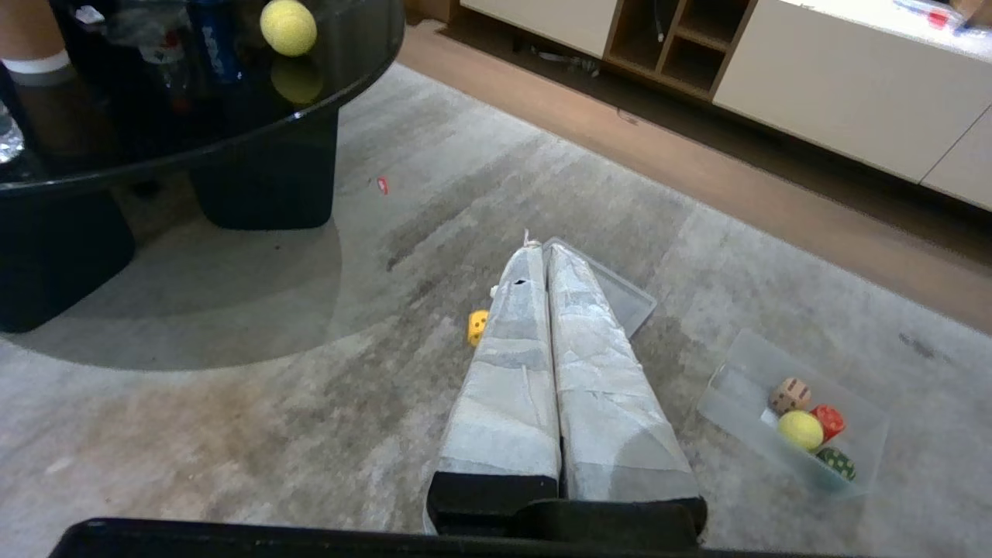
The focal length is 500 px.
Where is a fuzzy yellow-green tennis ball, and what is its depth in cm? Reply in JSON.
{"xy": [287, 28], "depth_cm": 60.6}
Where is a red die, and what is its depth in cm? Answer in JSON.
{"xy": [828, 415], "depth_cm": 82.2}
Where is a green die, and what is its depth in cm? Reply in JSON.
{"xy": [831, 456], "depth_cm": 77.5}
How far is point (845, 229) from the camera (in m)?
1.316
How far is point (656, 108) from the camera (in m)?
1.648
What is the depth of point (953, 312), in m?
1.140
